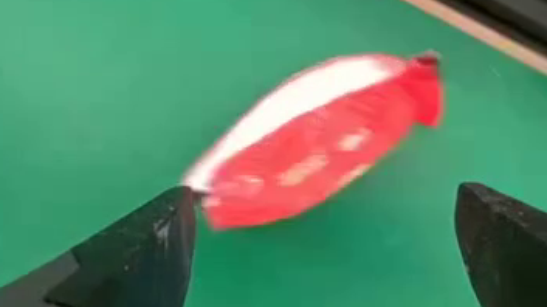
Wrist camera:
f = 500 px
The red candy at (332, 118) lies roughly 6 cm from the fingertips.
